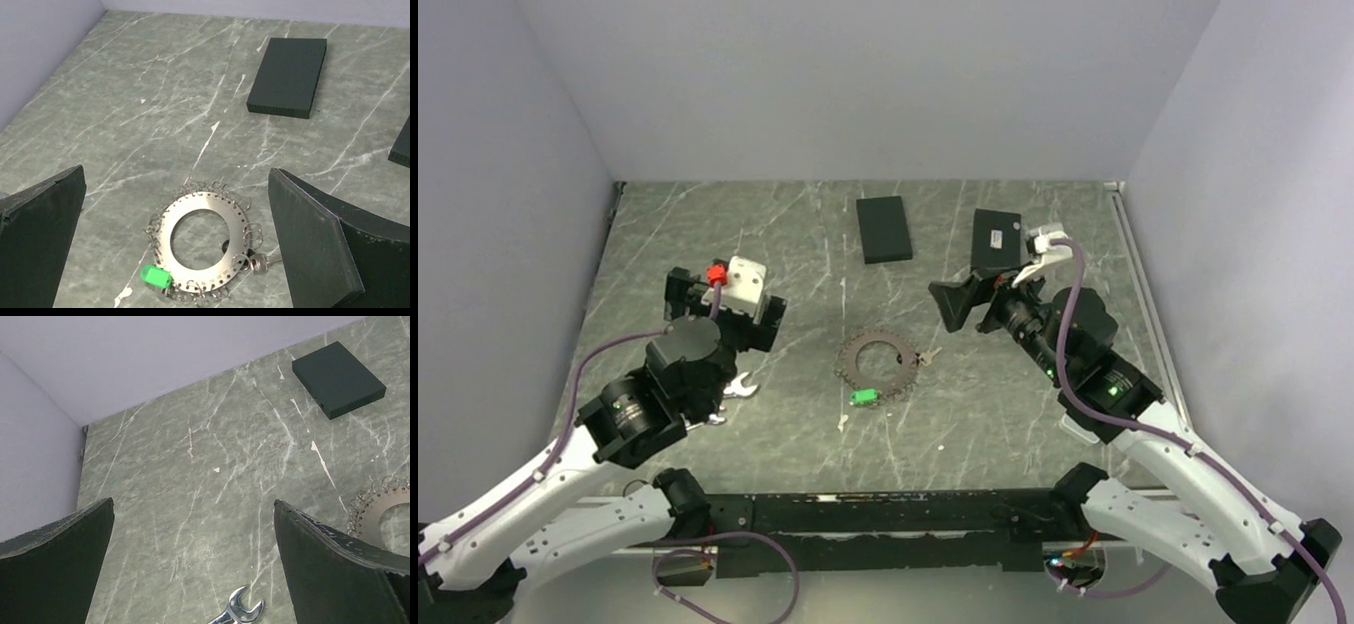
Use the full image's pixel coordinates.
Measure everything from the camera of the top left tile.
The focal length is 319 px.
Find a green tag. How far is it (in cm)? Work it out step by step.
Location: (155, 278)
Edge pixels: (141, 269), (171, 284)
Apparent size = √((171 − 141)² + (284 − 269)²) = 34 px
Actual size ≈ 4.7 cm
Distance from the camera = focal length × actual size / apparent size = 319 × 4.7 / 34 = 44.1 cm
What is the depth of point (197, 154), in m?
0.531
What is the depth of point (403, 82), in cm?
48.3
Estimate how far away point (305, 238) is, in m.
0.102
